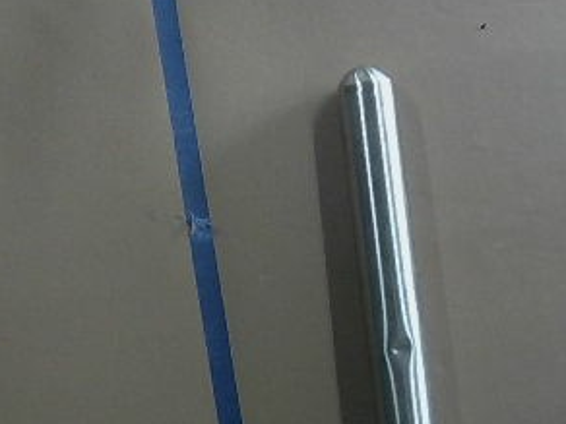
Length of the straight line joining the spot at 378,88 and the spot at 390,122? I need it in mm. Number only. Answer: 16
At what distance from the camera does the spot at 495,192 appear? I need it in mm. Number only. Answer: 392
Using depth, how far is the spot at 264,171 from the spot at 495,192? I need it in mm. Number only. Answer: 102
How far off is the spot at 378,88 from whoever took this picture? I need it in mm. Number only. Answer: 375
